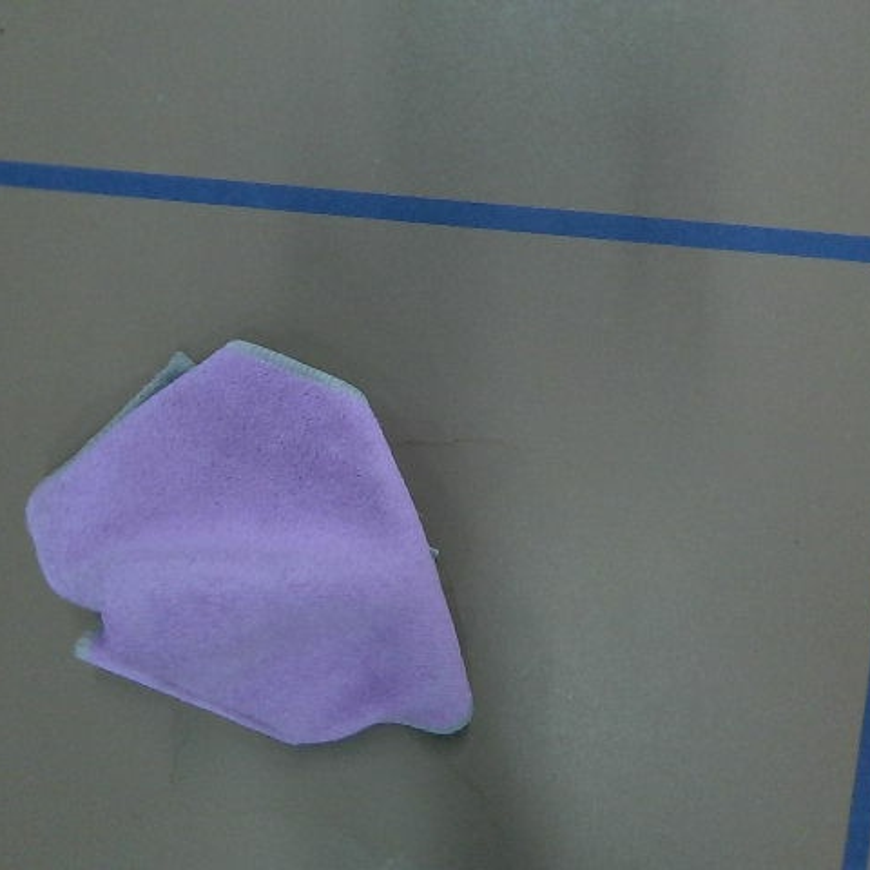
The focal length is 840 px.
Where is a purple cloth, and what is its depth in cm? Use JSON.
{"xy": [258, 564], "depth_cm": 28.5}
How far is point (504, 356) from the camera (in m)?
0.34
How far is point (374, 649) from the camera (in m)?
0.31
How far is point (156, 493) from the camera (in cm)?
31.9
